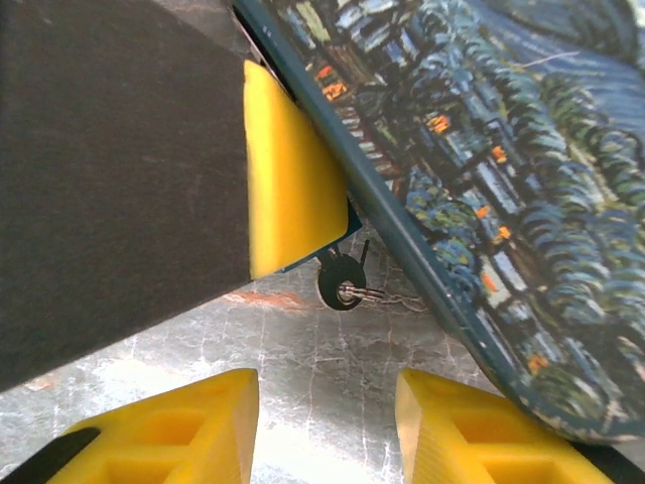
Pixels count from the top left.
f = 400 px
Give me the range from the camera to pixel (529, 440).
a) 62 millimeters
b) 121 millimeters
a

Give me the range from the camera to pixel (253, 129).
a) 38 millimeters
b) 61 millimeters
b

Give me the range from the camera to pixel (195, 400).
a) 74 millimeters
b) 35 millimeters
a

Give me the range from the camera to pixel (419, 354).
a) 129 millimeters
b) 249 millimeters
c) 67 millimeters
a

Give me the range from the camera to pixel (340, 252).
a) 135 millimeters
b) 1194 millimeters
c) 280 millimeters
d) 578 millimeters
a

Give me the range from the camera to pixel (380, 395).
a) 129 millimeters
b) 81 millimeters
a

